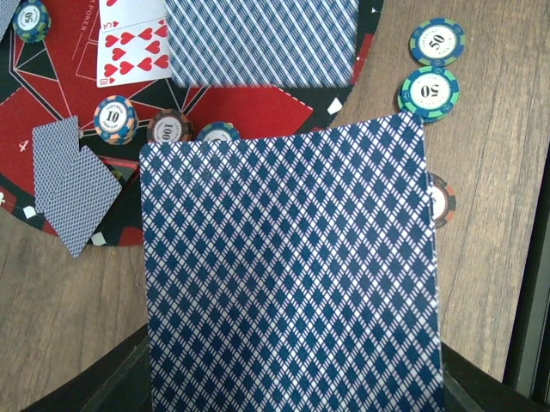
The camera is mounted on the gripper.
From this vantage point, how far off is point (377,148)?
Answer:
6.4cm
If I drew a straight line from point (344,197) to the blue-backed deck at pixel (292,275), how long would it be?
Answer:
1.8cm
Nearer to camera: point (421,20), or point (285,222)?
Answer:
point (285,222)
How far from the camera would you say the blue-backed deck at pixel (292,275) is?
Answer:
6.6cm
